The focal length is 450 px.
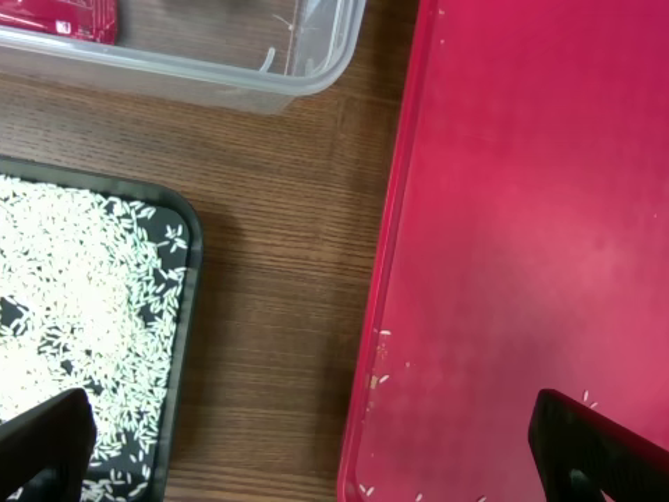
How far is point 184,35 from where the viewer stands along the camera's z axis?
23.0cm

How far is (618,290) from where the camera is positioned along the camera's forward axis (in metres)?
0.301

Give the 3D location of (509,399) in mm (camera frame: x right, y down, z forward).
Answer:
(111, 95, 291)

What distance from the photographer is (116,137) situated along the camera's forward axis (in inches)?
8.96

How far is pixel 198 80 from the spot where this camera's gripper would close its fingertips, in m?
0.145

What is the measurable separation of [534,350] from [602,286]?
2.44 inches

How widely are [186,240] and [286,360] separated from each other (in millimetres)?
88

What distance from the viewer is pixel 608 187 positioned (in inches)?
11.51

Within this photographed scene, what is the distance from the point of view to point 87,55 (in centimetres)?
17.7

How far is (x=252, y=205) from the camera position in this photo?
0.810 ft

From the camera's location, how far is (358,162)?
0.258 meters

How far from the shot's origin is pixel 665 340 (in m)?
0.313

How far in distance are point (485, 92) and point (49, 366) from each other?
283 mm

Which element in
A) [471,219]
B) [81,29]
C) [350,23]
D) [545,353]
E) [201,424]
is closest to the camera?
[350,23]

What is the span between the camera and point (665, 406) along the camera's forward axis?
1.044ft

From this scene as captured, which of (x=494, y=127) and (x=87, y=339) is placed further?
(x=494, y=127)

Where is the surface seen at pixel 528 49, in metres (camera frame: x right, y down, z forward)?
(0.115, -0.120, 0.272)

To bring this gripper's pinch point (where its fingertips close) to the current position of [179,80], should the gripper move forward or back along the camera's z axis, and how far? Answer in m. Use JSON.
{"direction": "forward", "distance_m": 0.102}

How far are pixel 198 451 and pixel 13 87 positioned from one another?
214 mm

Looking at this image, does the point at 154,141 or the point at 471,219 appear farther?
the point at 471,219

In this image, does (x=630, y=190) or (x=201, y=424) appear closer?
(x=201, y=424)

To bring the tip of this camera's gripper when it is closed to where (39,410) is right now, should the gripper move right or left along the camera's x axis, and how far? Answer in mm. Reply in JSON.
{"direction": "left", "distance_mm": 48}

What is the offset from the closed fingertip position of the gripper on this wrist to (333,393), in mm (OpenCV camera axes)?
(4, 51, 173)

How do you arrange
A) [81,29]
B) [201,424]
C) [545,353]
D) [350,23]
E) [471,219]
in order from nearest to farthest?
1. [350,23]
2. [81,29]
3. [201,424]
4. [471,219]
5. [545,353]

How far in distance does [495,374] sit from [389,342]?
0.075m

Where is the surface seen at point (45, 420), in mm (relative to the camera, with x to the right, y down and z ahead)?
(-51, 30, 76)

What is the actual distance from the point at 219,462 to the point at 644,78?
0.350 m
